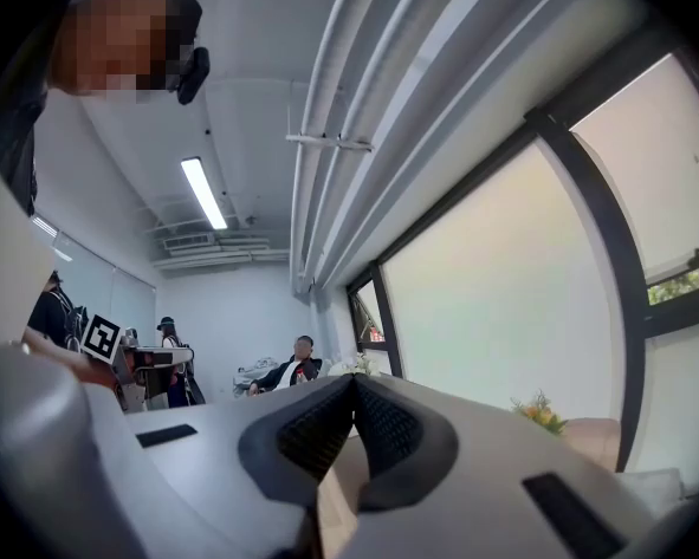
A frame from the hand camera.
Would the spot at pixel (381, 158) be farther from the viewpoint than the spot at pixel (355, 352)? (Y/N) N
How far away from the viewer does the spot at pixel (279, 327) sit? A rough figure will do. The spot at pixel (279, 327) sits about 3.0m away.
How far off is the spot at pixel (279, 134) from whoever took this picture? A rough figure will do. 1.5m, roughly.
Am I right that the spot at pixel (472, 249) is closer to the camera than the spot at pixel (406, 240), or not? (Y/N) Y
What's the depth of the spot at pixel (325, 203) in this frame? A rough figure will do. Maybe 1.2m.
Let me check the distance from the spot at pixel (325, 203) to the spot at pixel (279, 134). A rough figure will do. Best guess: 1.2m.
